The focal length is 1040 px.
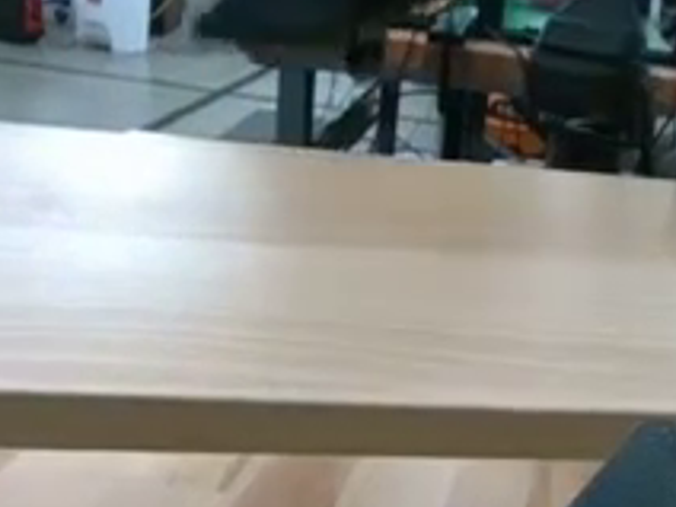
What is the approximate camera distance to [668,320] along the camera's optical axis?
256mm

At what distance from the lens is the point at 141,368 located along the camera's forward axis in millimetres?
219

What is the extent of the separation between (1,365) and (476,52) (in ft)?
4.955

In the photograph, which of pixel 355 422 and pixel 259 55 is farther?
pixel 259 55

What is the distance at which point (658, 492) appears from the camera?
0.264ft

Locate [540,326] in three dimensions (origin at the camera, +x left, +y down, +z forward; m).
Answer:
(-0.049, 0.018, 0.248)

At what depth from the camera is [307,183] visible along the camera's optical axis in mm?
354

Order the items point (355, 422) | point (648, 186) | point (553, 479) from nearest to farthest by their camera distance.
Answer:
point (355, 422) → point (648, 186) → point (553, 479)

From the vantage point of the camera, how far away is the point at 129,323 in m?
0.240

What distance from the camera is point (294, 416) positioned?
209mm

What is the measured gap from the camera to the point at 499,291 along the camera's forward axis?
0.270 m

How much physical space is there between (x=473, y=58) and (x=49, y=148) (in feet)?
4.456

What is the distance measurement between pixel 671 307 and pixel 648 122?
0.460 meters

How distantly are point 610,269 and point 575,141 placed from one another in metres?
0.440

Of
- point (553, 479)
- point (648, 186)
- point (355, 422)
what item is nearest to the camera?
point (355, 422)

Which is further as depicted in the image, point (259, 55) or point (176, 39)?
point (176, 39)

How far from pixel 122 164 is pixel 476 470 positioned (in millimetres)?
212

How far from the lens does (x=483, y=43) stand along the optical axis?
1713 millimetres

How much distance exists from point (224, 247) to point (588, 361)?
107 mm

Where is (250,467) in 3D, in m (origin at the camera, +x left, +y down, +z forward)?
(0.035, 0.093, 0.466)

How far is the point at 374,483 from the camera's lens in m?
0.456

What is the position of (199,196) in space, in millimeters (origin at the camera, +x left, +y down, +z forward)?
(39, -17, 333)
